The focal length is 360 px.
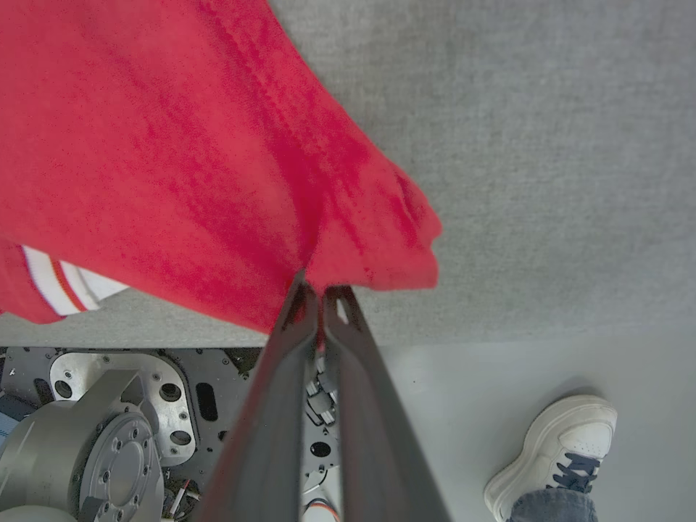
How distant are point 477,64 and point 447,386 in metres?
0.472

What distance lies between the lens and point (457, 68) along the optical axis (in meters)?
0.111

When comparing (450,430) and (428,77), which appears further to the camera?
(450,430)

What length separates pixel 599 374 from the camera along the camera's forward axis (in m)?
0.494

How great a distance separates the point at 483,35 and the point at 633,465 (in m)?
0.699

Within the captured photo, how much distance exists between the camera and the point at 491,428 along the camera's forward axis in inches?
20.68

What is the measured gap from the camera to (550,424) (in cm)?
50.0

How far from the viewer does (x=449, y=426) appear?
0.528 metres

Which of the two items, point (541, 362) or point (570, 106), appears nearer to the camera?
point (570, 106)

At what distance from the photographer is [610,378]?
495mm

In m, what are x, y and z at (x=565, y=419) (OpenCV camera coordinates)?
(0.292, 0.213, 0.493)

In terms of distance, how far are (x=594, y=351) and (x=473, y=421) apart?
187 millimetres

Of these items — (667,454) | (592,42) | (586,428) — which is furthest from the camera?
(667,454)

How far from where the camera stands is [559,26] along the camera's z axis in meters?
0.107

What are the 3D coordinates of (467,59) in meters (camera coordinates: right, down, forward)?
(0.037, -0.062, 0.110)

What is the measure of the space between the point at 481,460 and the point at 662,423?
25.9cm

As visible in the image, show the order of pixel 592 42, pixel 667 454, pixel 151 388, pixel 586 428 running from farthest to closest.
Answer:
pixel 667 454 → pixel 586 428 → pixel 151 388 → pixel 592 42

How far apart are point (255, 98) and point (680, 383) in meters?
0.661

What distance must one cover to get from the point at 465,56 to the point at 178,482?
56.2 cm

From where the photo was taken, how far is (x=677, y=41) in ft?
0.353

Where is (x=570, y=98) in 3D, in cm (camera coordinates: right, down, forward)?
(7.0, -5.1, 11.5)

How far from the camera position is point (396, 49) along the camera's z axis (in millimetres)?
107

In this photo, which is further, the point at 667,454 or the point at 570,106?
the point at 667,454
